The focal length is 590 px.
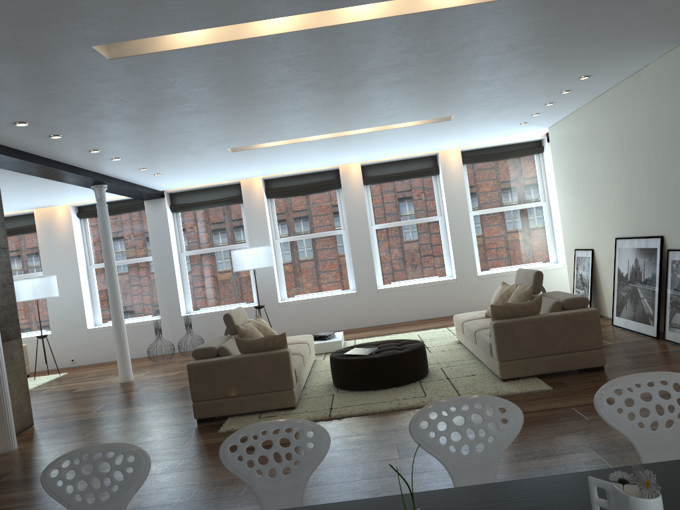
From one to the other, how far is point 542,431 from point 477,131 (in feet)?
19.4

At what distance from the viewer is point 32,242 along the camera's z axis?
37.4ft

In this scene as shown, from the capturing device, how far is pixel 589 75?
6469 mm

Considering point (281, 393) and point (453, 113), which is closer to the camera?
point (281, 393)

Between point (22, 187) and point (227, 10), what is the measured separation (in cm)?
628

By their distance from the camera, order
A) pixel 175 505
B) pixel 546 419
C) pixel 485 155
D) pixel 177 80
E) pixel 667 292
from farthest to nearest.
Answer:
pixel 485 155 > pixel 667 292 > pixel 177 80 > pixel 546 419 > pixel 175 505

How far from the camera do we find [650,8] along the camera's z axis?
4.59m

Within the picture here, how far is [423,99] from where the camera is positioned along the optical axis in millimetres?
6507

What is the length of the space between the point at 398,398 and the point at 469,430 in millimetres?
1205

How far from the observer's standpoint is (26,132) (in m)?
5.62

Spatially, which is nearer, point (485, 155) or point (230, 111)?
point (230, 111)

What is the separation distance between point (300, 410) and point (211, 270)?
616cm

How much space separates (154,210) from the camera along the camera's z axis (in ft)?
35.9

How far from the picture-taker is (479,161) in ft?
36.1

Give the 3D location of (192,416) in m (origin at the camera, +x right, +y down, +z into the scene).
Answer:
(-1.51, 1.65, 6.02)

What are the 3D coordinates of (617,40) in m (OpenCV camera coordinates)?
(2.51, -1.93, 5.32)

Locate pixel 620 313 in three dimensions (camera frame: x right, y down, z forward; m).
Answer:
(3.57, 0.75, 7.49)

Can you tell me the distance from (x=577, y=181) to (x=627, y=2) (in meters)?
4.69

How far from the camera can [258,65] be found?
4.63m

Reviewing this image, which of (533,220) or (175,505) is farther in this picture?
(533,220)

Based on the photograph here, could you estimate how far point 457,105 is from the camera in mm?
7081

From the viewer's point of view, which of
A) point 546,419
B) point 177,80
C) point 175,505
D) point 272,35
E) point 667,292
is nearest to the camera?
point 175,505

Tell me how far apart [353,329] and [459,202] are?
3031mm
